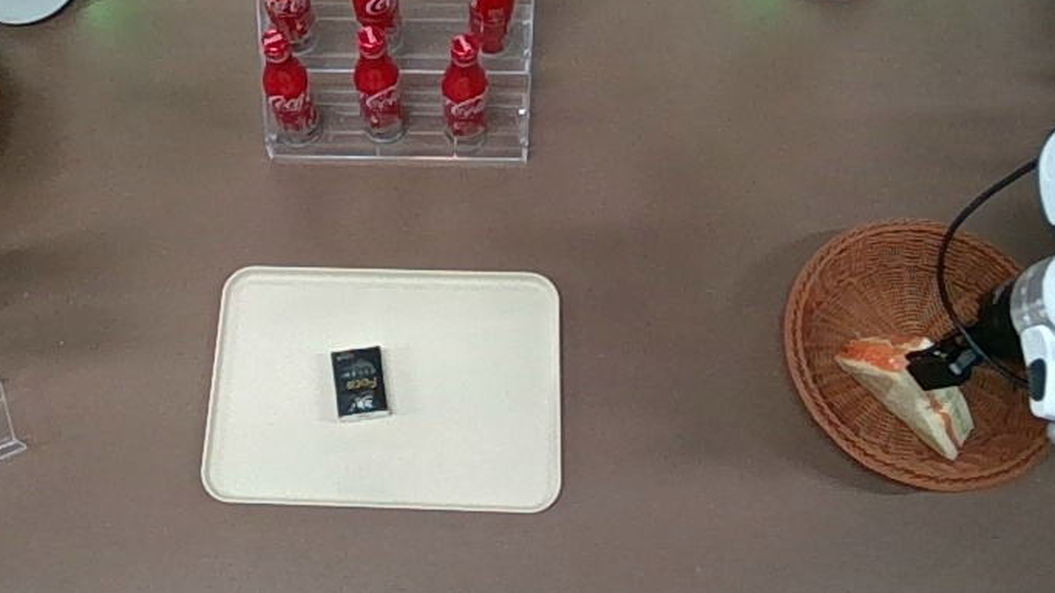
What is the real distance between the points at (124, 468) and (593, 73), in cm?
70.1
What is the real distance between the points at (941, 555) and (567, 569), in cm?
36.6
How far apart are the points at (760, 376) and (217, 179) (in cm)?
64.8
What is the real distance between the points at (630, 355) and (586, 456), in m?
0.12
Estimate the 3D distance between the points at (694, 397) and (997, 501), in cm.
30.8
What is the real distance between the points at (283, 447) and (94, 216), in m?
0.36
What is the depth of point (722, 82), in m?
1.21
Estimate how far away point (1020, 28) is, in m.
1.22
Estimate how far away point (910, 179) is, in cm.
115.5
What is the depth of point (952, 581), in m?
0.99
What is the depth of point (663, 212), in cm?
115.1
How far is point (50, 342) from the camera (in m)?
1.13
